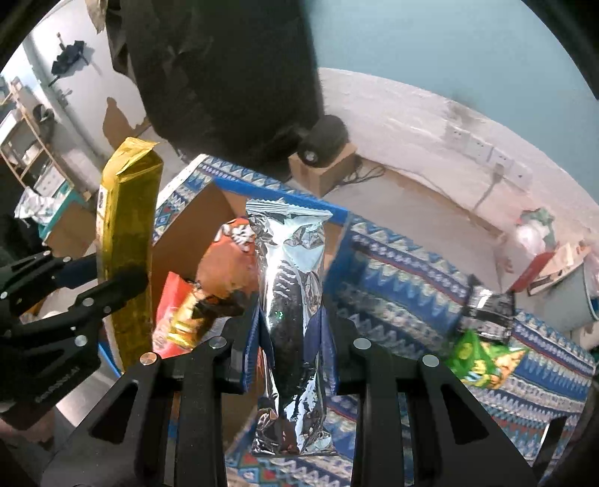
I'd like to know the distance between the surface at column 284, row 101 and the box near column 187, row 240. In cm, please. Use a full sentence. A string stretched from the surface at column 284, row 101 to the box near column 187, row 240 would measure 62.5cm.
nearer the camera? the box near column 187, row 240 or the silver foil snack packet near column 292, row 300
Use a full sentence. Looking at the box near column 187, row 240 and the silver foil snack packet near column 292, row 300, what sits nearer the lens is the silver foil snack packet.
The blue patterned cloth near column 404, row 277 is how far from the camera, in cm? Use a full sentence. The depth of the blue patterned cloth near column 404, row 277 is 28.9cm.
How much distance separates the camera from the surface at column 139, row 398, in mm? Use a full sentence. Relative to the camera, the surface at column 139, row 398 sits at a depth of 45mm.
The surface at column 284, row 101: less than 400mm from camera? no
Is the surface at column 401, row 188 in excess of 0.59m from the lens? yes
